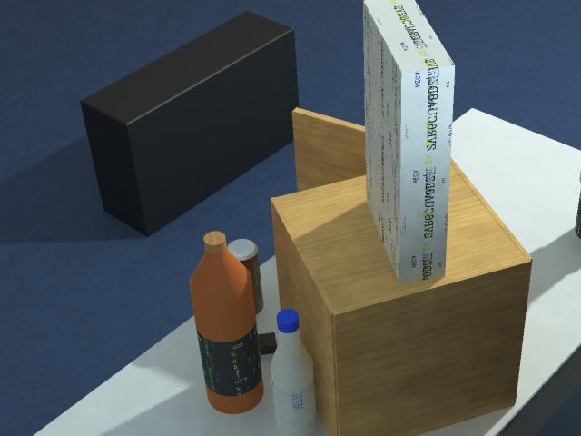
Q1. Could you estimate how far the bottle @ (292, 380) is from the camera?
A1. 4.6 feet

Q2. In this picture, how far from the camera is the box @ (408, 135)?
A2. 3.9 feet

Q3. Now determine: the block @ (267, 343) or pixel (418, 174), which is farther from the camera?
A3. the block @ (267, 343)

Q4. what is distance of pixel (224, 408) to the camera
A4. 5.1 feet

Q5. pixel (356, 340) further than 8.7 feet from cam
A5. nope

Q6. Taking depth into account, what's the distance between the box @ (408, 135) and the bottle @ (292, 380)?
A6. 1.3 feet

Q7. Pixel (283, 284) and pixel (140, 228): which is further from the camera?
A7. pixel (140, 228)

